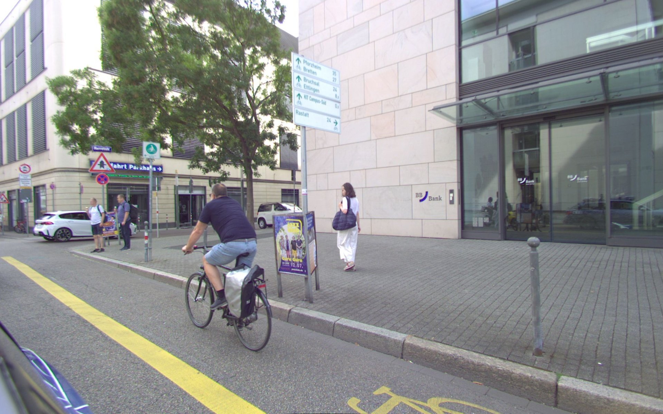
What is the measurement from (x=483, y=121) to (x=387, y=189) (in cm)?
365

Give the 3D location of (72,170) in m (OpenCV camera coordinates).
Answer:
(-16.78, -2.28, 22.79)

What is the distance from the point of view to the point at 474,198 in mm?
10302

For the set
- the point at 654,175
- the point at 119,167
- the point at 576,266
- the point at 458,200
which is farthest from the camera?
the point at 119,167

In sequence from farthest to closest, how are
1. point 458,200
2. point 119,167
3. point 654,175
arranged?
1. point 119,167
2. point 654,175
3. point 458,200

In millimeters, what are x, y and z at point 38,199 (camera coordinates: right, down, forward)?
(-21661, -473, 25940)

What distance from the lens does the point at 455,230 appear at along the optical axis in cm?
1048

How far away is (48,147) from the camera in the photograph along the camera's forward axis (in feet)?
77.3

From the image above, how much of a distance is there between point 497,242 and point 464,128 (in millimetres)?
3473

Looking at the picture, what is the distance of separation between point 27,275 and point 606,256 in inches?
502

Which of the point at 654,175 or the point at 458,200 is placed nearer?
the point at 458,200

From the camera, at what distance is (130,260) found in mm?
9405

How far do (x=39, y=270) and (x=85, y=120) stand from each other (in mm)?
8552

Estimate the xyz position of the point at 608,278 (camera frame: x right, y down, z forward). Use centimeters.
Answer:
(435, 109, 531)

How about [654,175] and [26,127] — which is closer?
[654,175]

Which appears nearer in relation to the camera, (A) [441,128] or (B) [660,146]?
(A) [441,128]

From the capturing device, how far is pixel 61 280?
758 cm

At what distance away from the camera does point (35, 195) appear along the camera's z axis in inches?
1015

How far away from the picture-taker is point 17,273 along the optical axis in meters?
8.46

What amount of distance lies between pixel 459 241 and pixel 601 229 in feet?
10.9

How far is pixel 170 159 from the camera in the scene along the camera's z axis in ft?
92.2

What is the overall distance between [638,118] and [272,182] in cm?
2986

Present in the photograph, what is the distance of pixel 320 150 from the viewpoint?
14.0 metres
